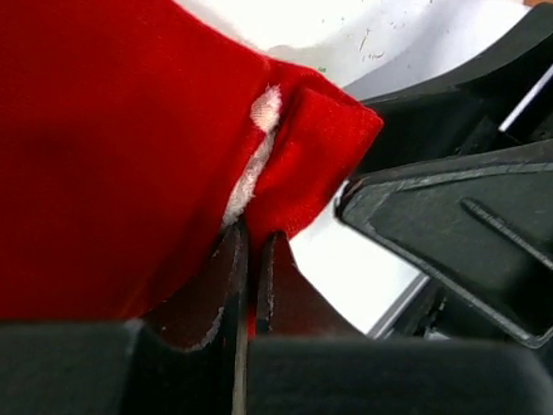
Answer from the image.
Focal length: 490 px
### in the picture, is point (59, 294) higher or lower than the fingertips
Lower.

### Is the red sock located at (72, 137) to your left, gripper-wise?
Yes.

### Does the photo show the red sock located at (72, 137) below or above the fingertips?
Above.

